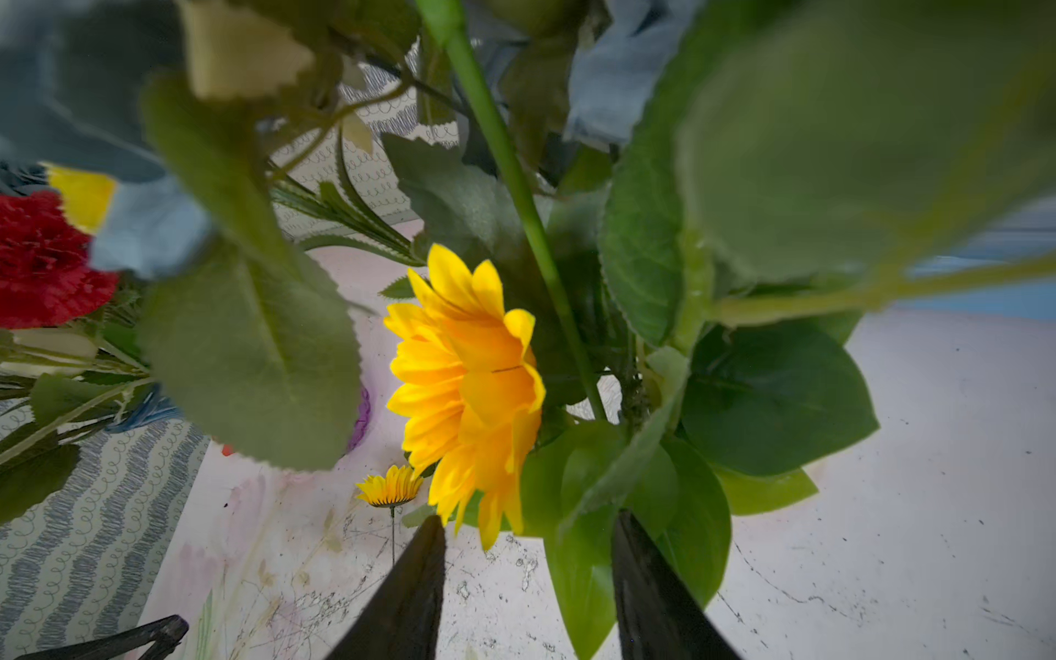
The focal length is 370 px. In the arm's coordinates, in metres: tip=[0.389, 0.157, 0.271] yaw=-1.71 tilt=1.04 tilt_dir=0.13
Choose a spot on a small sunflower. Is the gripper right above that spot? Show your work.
Small sunflower: pixel (390, 491)
Going straight down, the gripper lands at: (562, 535)
Error right in the picture: about -0.250 m
Error up in the picture: about 0.042 m
Picture right, in the arm's axes = (cos(yaw), sin(yaw)) = (cos(-1.71), sin(-1.71)) = (-0.139, -0.990)
Picture up, in the arm's axes = (-sin(yaw), cos(yaw)) = (0.990, -0.139)
Move = error right * picture right + error up * picture up = -0.250 * (-0.139, -0.990) + 0.042 * (0.990, -0.139) = (0.076, 0.242) m
New position = tip + move = (0.389, 0.157) + (0.076, 0.242) = (0.465, 0.399) m
Length of the move = sqrt(0.076^2 + 0.242^2) = 0.254 m
Lined up (within 0.02 m)? 0.254 >= 0.02, so no
